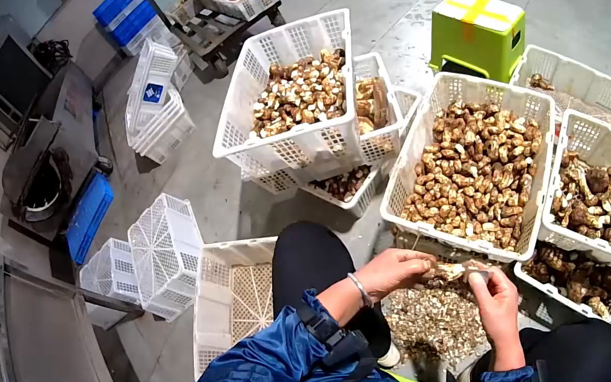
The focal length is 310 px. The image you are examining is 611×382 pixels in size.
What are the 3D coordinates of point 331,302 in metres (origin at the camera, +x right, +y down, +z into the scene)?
(0.033, 0.158, 0.428)

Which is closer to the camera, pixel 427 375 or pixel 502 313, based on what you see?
pixel 502 313

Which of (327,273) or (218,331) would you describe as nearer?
(327,273)

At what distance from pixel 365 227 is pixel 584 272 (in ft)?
2.341

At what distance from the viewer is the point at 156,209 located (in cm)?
138.2

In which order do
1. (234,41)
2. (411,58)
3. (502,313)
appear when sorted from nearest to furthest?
(502,313) → (411,58) → (234,41)

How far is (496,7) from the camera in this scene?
3.042 ft

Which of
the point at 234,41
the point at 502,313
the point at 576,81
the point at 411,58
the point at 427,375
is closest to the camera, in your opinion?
the point at 502,313

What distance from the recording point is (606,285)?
0.493 meters

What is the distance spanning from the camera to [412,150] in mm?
773

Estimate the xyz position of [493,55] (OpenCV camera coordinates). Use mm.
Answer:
(682, -534, 950)

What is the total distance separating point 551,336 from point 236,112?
3.036 ft

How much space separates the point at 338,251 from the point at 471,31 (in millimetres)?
997

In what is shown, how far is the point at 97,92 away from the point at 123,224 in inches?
166.47

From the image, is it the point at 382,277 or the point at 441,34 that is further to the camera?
the point at 441,34

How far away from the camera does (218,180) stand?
1.489 metres

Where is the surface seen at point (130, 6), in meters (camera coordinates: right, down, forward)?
(-3.398, -3.221, 4.293)

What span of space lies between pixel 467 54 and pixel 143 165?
80.12 inches

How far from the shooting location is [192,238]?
4.532ft

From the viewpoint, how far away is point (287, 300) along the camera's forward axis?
2.049ft

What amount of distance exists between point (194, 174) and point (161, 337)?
2.811 feet

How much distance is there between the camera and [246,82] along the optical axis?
0.941 m

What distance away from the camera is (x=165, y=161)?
185.2cm
